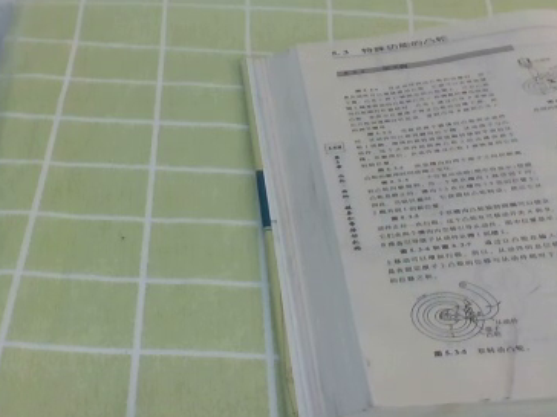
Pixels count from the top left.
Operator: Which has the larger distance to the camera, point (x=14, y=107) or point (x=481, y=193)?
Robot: point (x=14, y=107)
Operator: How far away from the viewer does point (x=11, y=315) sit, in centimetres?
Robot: 35.5 cm
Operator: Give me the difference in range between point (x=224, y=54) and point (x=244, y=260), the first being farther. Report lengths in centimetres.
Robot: 14.9 cm
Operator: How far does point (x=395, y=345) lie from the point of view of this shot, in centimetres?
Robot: 34.0 cm
